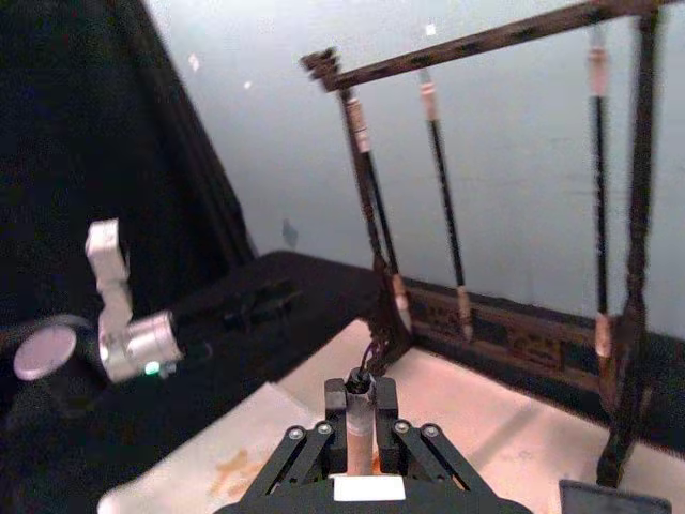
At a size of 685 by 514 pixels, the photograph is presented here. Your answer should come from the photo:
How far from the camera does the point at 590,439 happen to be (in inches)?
14.49

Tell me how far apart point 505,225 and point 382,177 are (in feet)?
0.676

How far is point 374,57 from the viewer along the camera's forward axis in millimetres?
562

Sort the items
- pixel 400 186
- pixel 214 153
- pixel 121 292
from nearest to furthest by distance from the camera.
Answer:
1. pixel 121 292
2. pixel 400 186
3. pixel 214 153

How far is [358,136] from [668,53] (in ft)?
0.876

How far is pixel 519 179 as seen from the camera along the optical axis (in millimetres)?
497

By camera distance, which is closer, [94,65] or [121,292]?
[121,292]

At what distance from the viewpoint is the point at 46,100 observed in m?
0.820

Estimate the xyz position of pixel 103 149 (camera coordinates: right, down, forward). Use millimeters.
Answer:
(-508, -232, 897)

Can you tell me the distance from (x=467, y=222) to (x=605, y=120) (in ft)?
1.091

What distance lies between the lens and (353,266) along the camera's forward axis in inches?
32.62

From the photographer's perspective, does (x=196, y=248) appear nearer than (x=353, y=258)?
No

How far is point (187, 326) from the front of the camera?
0.474 meters

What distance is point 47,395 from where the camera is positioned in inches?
16.72

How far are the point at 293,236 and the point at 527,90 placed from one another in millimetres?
613

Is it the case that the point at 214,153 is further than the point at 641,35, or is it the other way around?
the point at 214,153

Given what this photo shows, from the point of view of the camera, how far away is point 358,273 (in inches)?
31.23

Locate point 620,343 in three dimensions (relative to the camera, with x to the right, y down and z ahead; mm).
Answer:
(209, 64, 311)

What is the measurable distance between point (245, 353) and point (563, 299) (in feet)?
1.500

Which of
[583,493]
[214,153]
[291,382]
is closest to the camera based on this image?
[583,493]

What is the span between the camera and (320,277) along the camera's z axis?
2.685 ft

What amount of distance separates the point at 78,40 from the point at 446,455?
1.045m

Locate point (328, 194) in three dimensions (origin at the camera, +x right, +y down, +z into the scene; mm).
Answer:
(-22, -118, 790)
